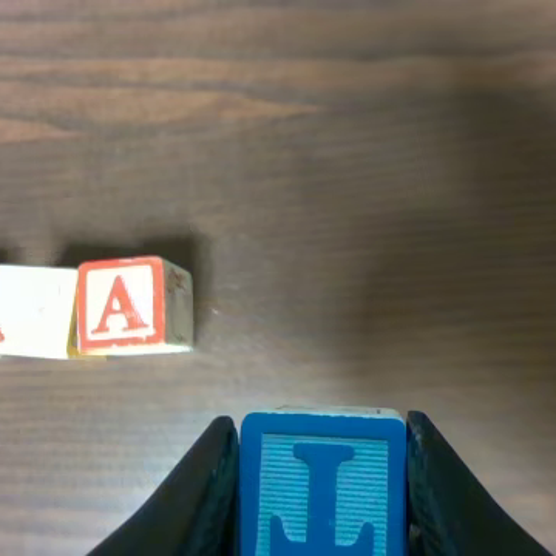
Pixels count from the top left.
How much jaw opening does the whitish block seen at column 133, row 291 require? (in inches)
Approximately 1.5 inches
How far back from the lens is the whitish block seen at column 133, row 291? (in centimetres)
Approximately 16.4 centimetres
